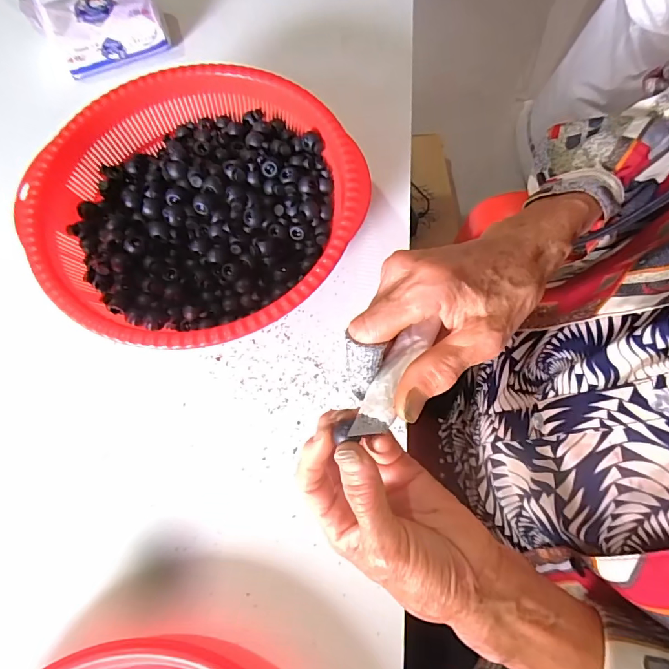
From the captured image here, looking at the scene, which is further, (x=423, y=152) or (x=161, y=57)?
(x=423, y=152)

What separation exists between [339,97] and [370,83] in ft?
0.120

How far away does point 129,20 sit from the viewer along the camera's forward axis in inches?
17.03

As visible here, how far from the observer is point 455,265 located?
8.68 inches

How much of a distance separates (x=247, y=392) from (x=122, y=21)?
390mm

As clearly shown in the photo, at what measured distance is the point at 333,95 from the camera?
449 millimetres

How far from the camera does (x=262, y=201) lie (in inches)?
13.65

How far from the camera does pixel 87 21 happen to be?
0.432 meters

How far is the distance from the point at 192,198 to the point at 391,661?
14.18 inches

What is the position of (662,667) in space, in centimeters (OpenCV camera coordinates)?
(16.9, 17.1, 22.8)

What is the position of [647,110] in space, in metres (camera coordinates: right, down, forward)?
(0.219, -0.156, 0.306)

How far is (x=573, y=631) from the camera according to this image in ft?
0.771

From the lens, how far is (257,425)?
347 millimetres

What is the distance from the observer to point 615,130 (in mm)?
295

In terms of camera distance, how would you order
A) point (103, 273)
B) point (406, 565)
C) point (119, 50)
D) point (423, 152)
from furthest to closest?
point (423, 152), point (119, 50), point (103, 273), point (406, 565)

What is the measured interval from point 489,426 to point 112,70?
512 millimetres

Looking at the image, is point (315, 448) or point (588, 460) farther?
point (588, 460)

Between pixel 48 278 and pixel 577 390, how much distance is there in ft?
1.164

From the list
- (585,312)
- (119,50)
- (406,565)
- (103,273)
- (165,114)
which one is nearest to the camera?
(406,565)

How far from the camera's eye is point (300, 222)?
33.7cm

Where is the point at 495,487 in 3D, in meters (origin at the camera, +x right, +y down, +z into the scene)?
(0.129, 0.123, 0.353)

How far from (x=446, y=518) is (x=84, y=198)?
0.353m

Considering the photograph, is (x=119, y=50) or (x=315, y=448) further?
(x=119, y=50)
